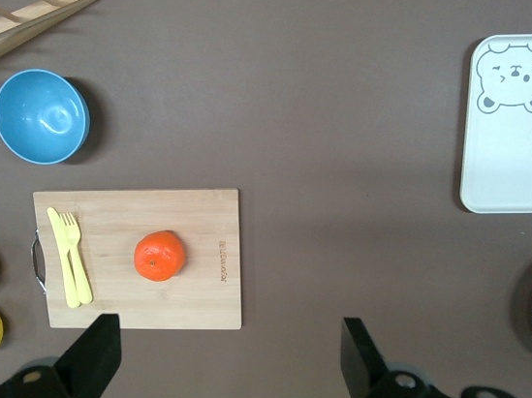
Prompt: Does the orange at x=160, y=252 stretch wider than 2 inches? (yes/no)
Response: Yes

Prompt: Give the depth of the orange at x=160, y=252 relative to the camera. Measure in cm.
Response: About 55.1 centimetres

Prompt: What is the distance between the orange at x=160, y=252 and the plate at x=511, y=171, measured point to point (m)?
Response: About 0.555 metres

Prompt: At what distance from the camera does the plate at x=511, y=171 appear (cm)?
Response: About 58.4 centimetres

